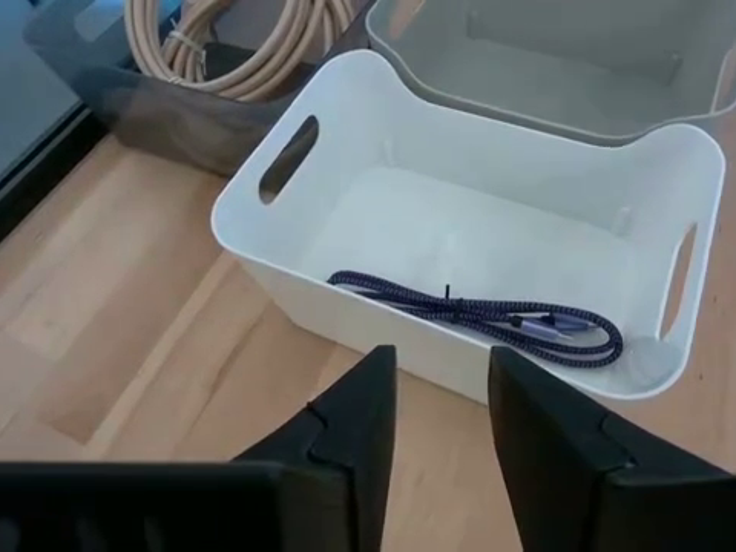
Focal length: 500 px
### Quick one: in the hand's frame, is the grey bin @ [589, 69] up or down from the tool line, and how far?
The gripper should go 3.1 inches up.

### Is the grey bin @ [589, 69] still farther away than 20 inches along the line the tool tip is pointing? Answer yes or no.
no

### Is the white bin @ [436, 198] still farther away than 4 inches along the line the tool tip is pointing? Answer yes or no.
yes

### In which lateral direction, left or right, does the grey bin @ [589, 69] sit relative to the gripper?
Right for the grey bin @ [589, 69].

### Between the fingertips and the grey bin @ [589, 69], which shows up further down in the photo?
In the photo, the fingertips appear further down.

